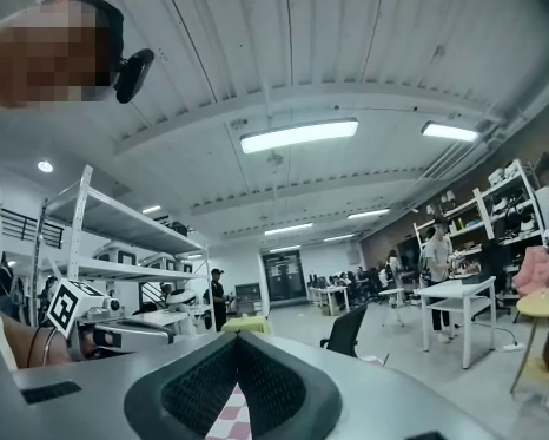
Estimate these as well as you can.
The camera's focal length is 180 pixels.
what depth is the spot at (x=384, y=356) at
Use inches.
roughly 74 in
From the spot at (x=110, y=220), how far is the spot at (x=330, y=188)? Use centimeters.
roughly 336 cm
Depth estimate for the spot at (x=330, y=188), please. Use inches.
roughly 134 in
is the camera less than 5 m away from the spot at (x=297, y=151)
yes
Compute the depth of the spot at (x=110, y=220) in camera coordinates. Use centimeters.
roughly 104 cm
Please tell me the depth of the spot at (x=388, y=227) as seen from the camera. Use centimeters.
roughly 538 cm
